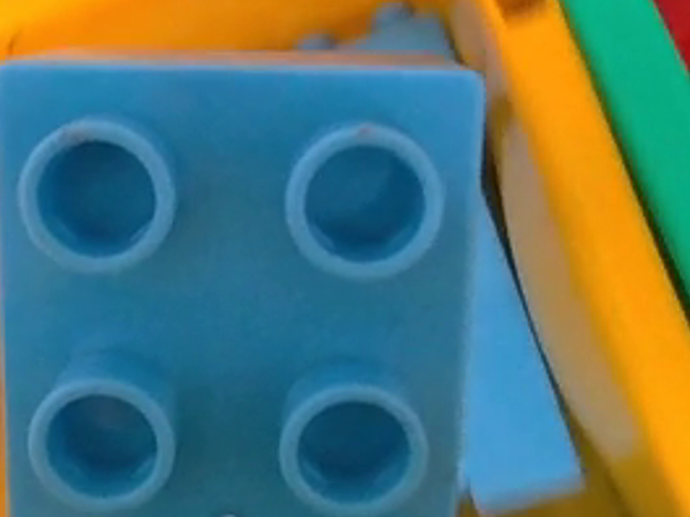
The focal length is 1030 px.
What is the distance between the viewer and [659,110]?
139 mm

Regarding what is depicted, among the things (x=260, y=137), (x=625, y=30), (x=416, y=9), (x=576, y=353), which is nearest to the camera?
(x=260, y=137)

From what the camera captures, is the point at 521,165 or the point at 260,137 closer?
the point at 260,137

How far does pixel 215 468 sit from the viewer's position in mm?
67

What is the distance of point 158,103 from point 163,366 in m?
0.02

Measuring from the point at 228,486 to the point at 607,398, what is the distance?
0.321 feet

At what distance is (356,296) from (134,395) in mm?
15

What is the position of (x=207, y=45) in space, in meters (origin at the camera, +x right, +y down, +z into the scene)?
(-0.025, -0.038, 0.182)

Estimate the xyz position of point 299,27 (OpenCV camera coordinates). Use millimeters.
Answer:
(-9, -43, 189)

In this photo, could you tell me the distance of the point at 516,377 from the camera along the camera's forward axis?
18.2 cm

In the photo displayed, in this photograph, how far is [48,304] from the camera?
6.4 centimetres

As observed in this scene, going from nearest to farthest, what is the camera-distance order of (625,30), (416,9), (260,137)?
(260,137), (625,30), (416,9)

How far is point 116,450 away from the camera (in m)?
0.07

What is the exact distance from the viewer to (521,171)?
15.6cm

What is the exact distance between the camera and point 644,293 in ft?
0.46

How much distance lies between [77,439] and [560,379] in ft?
0.42

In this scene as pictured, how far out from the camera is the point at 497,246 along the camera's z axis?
18.4 centimetres

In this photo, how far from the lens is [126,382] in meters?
0.06

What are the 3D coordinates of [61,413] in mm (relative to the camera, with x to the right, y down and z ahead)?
(-19, 10, 65)

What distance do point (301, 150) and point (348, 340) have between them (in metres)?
0.01

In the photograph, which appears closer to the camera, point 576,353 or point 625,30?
point 625,30

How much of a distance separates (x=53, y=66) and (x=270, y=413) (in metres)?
0.03

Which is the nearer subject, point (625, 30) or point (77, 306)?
point (77, 306)
